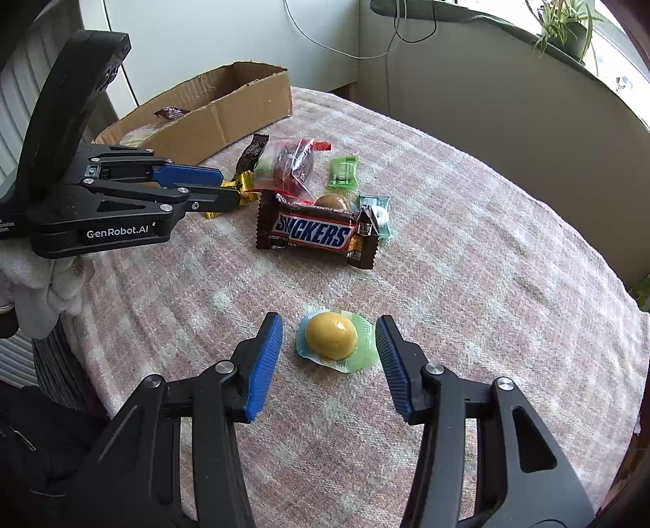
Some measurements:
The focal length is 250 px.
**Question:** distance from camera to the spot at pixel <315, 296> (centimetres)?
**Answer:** 15.7 centimetres

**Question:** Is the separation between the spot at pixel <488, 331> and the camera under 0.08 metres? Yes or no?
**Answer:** no

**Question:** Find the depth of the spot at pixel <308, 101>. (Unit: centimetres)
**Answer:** 30.0 centimetres

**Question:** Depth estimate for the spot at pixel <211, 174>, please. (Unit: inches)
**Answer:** 6.9 inches

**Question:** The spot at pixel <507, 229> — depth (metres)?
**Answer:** 0.177 metres

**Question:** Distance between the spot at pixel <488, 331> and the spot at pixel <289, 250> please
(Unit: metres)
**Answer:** 0.150 metres

